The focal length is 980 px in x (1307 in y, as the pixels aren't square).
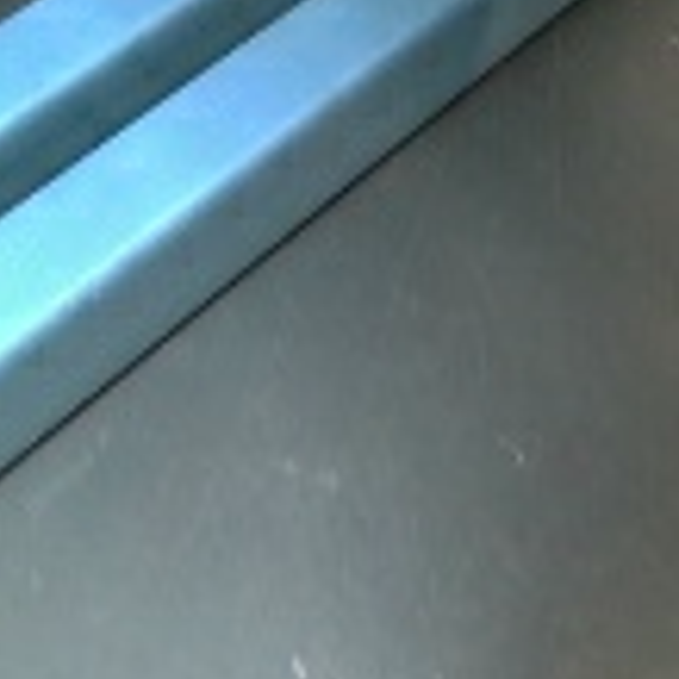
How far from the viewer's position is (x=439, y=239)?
0.445 ft

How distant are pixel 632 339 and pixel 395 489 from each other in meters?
0.04

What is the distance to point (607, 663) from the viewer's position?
109 mm

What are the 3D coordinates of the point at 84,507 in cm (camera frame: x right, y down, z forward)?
(-3.0, 1.5, 12.5)

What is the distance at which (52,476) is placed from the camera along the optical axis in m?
0.13

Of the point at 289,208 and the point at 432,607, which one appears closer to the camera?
the point at 432,607

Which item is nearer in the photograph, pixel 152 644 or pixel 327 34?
pixel 152 644

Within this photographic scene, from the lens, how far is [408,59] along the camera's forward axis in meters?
0.14

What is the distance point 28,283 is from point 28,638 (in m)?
0.03

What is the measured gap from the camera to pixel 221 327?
13.4 centimetres

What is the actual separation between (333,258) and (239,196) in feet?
0.05

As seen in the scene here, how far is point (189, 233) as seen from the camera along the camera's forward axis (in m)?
0.13

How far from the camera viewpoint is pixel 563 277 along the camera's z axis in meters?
0.13

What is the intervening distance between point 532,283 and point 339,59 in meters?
0.04

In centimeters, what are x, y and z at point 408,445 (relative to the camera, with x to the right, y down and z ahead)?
(0.9, 1.0, 12.3)

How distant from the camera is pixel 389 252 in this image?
13.5cm

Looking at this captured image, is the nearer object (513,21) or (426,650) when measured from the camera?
(426,650)

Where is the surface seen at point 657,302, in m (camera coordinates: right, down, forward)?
(0.043, -0.004, 0.128)

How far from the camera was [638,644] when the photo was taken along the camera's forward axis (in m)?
0.11

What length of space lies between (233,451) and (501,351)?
1.39 inches
